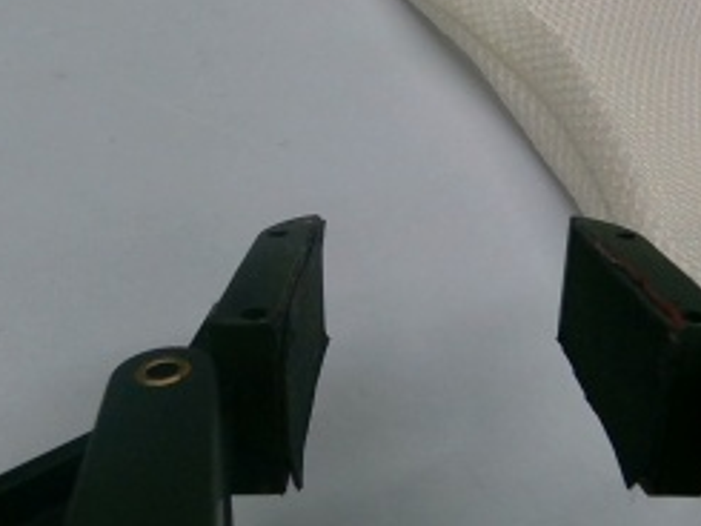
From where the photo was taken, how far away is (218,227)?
17.7cm

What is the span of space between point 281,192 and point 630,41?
14.3 centimetres

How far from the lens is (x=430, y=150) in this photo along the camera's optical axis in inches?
7.88

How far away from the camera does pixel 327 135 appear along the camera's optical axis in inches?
7.93

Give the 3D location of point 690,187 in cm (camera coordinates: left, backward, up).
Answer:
(-10.7, -18.8, 2.4)

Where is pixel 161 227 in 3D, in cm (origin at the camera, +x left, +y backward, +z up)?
(5.2, -17.6, 1.0)

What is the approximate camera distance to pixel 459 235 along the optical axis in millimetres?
180

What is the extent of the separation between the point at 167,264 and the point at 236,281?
3.59 inches

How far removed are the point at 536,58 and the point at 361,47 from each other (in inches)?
2.60

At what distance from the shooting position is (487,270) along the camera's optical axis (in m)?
0.17

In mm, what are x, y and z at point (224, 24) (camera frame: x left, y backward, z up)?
(47, -233, 90)

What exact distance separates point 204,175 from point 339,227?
0.146 ft

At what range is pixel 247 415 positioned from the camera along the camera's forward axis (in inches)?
3.04

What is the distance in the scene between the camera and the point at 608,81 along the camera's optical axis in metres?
0.21

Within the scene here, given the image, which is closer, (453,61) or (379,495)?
(379,495)

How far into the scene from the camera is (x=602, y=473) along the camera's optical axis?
0.14 metres

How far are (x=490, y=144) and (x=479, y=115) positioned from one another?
14 millimetres

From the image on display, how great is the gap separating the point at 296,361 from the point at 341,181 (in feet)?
0.38

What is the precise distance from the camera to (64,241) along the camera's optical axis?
171mm

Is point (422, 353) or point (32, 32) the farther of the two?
point (32, 32)

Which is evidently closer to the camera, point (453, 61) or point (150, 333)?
point (150, 333)
